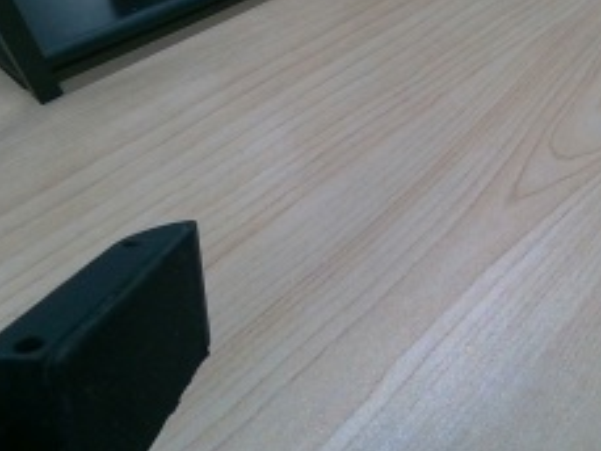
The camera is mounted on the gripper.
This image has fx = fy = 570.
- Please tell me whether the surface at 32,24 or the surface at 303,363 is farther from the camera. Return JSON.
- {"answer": "surface at 32,24"}
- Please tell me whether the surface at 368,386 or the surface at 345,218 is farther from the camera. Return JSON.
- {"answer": "surface at 345,218"}
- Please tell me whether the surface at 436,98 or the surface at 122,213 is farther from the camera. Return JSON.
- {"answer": "surface at 436,98"}
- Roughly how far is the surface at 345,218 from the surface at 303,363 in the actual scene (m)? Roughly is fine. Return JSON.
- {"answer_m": 0.07}
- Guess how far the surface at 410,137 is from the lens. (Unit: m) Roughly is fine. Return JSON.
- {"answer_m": 0.26}
